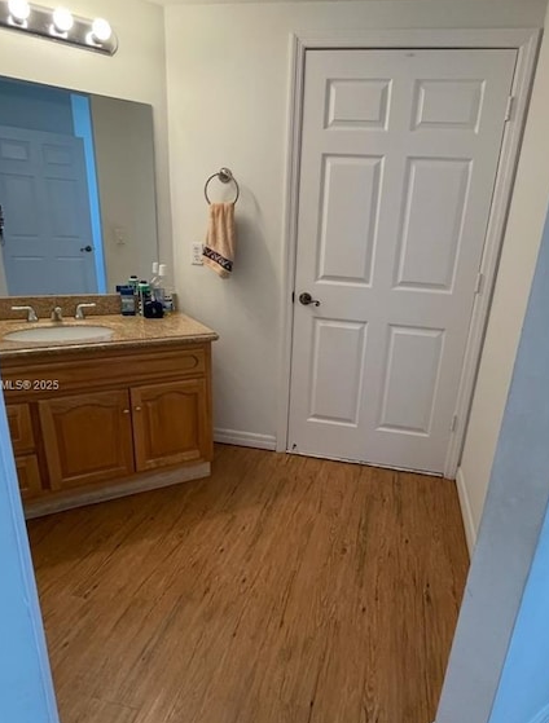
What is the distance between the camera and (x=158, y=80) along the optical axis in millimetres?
2436

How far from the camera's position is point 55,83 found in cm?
223

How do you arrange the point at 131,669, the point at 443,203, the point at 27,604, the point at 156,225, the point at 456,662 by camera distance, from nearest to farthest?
the point at 27,604 → the point at 456,662 → the point at 131,669 → the point at 443,203 → the point at 156,225

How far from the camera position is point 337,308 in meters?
2.45

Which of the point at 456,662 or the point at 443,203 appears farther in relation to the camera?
the point at 443,203

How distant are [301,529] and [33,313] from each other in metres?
1.67

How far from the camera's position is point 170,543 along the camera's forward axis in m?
1.94

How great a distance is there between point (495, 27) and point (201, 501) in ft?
8.19

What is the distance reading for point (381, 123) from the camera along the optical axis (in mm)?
2176

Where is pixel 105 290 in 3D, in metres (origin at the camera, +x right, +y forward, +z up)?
(-0.88, 2.50, 0.37)

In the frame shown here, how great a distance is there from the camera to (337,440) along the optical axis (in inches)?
104

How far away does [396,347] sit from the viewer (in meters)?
2.41

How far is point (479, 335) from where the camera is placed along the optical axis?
224cm

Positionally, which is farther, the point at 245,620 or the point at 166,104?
the point at 166,104

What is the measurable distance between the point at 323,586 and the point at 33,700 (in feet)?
4.20

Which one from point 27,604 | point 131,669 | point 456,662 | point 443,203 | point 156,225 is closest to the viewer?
point 27,604

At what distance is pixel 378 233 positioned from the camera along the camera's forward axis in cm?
229

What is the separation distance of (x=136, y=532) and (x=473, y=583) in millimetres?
1512

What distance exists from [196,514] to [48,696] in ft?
5.02

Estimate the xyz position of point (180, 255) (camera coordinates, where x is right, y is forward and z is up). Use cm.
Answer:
(-52, 264, 59)

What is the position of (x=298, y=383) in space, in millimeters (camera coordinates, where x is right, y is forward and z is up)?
(149, 2624, -136)

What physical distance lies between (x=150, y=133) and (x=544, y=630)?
2670 millimetres

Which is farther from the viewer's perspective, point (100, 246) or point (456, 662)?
point (100, 246)
